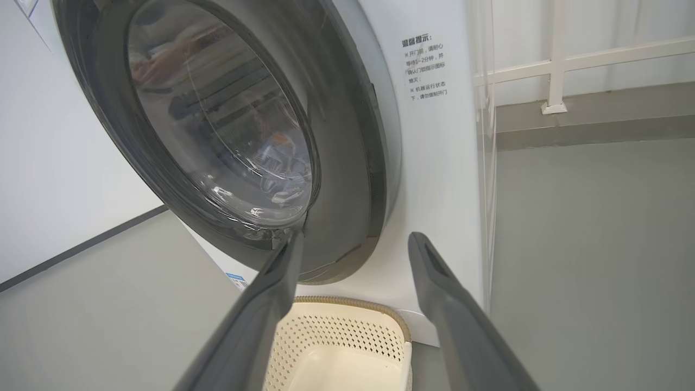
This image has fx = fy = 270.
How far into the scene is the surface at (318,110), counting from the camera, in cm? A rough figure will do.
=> I'd estimate 21cm.
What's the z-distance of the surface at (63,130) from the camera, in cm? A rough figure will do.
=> 111cm from the camera.
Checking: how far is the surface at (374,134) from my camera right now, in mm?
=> Depth: 196mm.
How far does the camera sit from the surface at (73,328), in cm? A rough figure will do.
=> Roughly 83cm.
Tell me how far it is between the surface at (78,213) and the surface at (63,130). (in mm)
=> They're about 419mm apart.
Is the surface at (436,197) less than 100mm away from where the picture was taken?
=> nope
